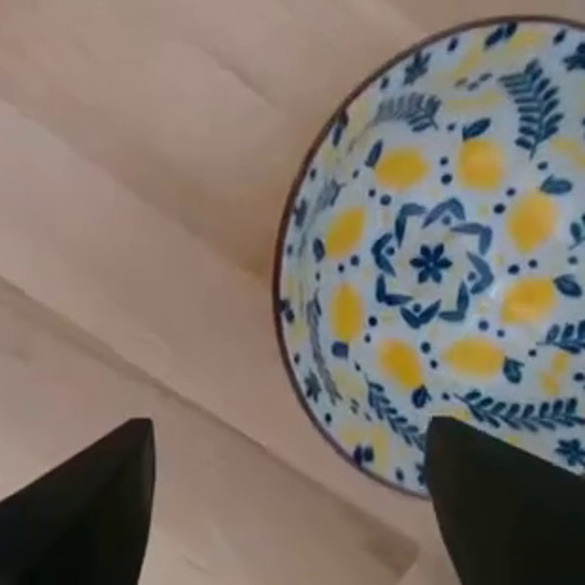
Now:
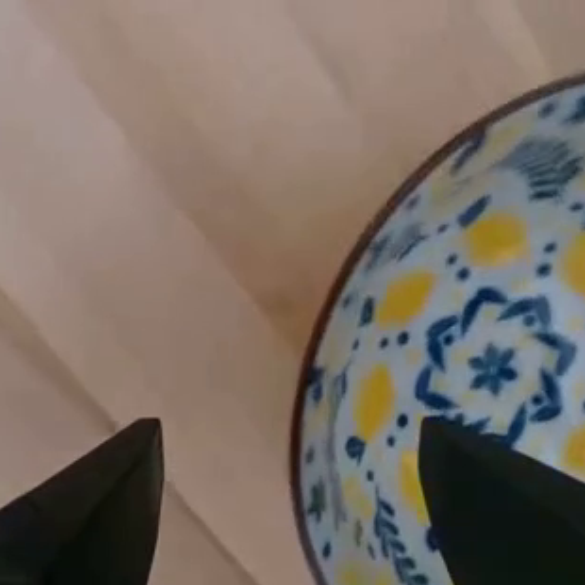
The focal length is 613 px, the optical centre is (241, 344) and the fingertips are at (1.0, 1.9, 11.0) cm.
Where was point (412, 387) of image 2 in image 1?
[373, 294]
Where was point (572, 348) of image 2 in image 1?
[487, 230]
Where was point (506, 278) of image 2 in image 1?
[420, 193]
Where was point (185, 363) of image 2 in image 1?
[194, 322]
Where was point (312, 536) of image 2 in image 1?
[314, 410]
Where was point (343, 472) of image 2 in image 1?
[333, 368]
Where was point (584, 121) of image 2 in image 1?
[416, 79]
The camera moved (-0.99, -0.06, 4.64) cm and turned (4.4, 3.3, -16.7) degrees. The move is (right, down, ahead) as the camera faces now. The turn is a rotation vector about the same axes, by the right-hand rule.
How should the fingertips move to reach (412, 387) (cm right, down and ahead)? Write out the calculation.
In image 1: (373, 294)
Lens distortion: small
With the camera's turn undone = (373, 294) rotated by (-4.4, -3.3, 16.7) degrees = (339, 375)
Parallax in x = 339 - 412 = -73 px
Pixels from centre = 339 - 241 = 98 px
Depth = (focal length * move right - pixels from centre * move ahead) / parallax = (613 * (-0.99) - 98 * 4.64) / (-73) = (-606.87 - 454.72) / (-73) = -1061.59 / (-73) = 14.5 cm
Right of the camera = (x - centre x) * depth / focal length = (412 - 241) * 14.5 / 613 = 4.0 cm
Down from the camera = (y - centre y) * depth / focal length = (387 - 344) * 14.5 / 613 = 1.0 cm
Offset = (right, down, depth) - fingertips = (4.0, 1.0, 14.5) - (1.0, 1.9, 11.0) = (3.0, -0.9, 3.5) cm
Between the fingers? no
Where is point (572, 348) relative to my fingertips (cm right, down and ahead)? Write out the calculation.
In image 1: (487, 230)
Lens distortion: small
With the camera's turn undone = (487, 230) rotated by (-4.4, -3.3, 16.7) degrees = (461, 347)
Parallax in x = 461 - 572 = -111 px
Pixels from centre = 461 - 241 = 220 px
Depth = (focal length * move right - pixels from centre * move ahead) / parallax = (613 * (-0.99) - 220 * 4.64) / (-111) = (-606.87 - 1020.8) / (-111) = -1627.67 / (-111) = 14.7 cm
Right of the camera = (x - centre x) * depth / focal length = (572 - 241) * 14.7 / 613 = 7.9 cm
Down from the camera = (y - centre y) * depth / focal length = (348 - 344) * 14.7 / 613 = 0.1 cm
Offset = (right, down, depth) - fingertips = (7.9, 0.1, 14.7) - (1.0, 1.9, 11.0) = (6.9, -1.8, 3.7) cm
Between the fingers? no
